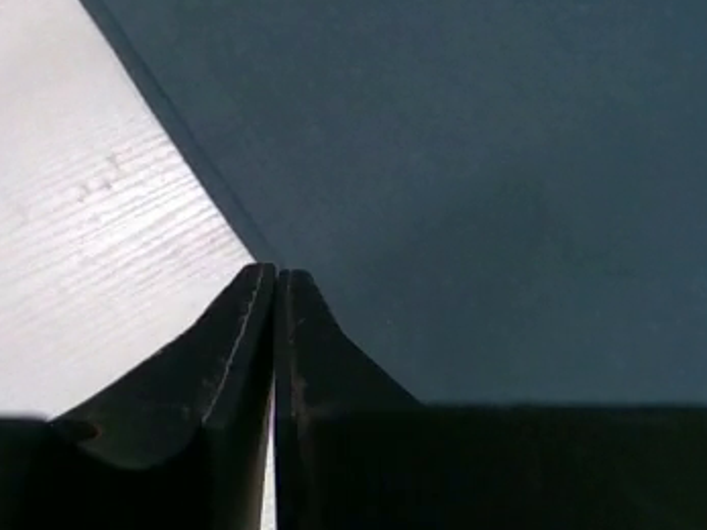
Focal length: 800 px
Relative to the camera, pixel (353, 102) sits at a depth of 341 mm.
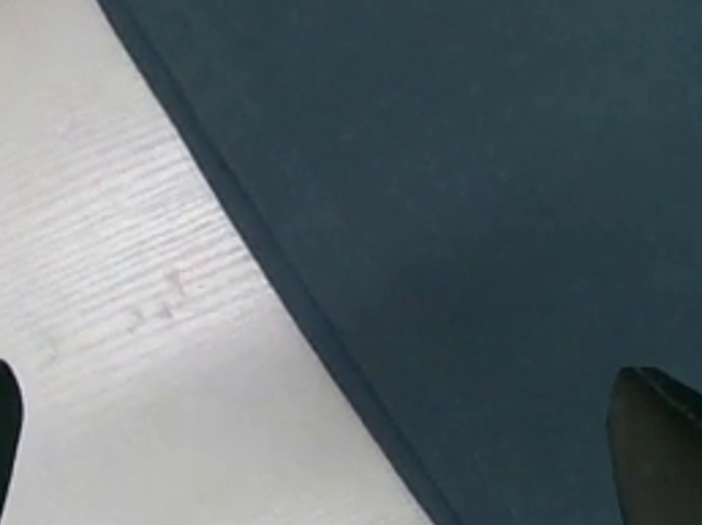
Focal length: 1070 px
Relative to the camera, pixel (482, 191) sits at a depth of 345 mm.
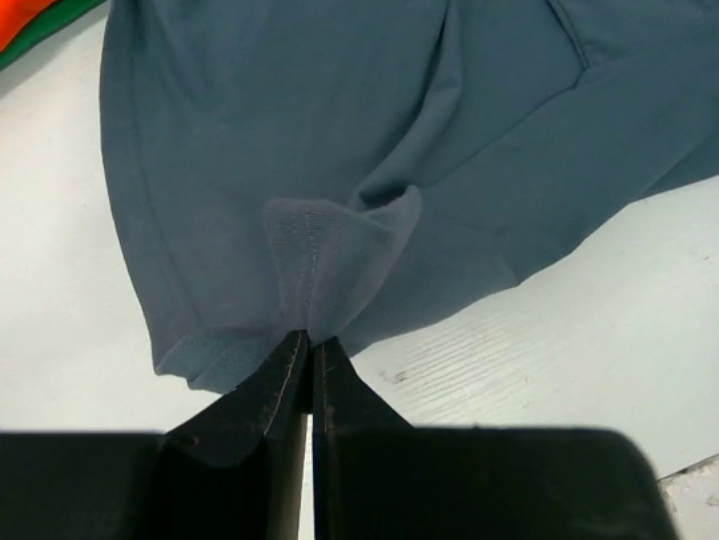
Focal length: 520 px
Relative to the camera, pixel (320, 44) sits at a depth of 342 mm.
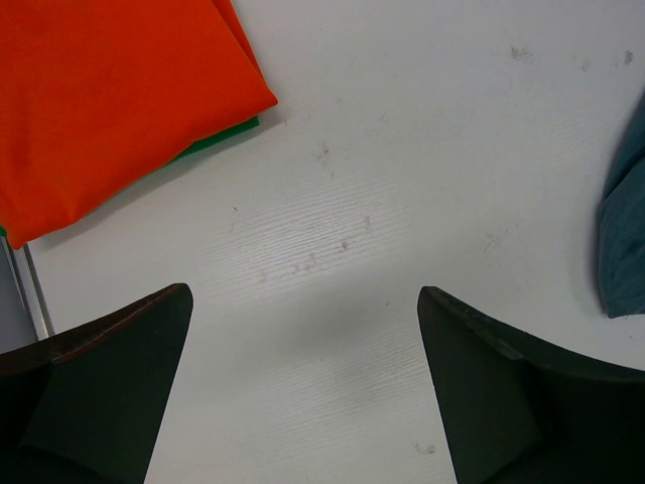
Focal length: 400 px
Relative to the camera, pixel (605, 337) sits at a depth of 332 mm.
